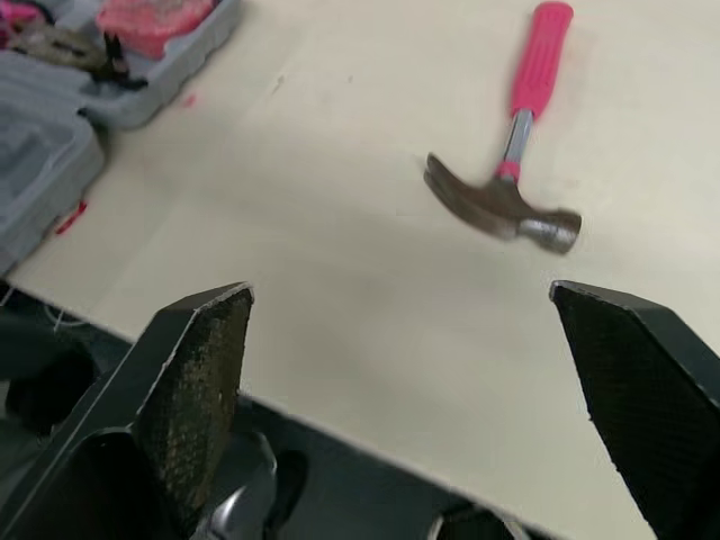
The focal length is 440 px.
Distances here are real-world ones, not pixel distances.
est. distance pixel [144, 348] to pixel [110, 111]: 189 millimeters
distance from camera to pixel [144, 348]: 65 millimeters
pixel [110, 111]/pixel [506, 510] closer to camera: pixel [506, 510]
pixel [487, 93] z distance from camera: 243 millimeters
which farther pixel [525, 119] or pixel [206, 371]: pixel [525, 119]
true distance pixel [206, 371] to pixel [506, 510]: 115 millimeters
